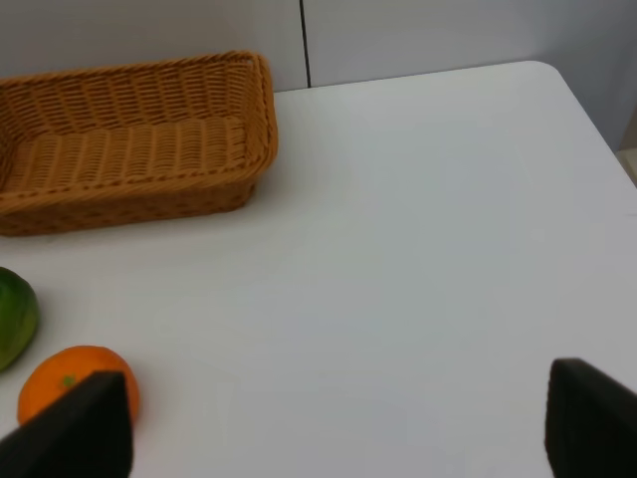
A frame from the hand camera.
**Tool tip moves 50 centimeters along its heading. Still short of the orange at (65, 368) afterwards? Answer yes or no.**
No.

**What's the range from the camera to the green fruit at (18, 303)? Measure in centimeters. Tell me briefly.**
Measured from the camera, the green fruit at (18, 303) is 43.3 centimeters away.

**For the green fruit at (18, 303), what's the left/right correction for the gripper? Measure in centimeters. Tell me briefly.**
Laterally, the green fruit at (18, 303) lies away from the gripper tips by 20.8 centimeters left.

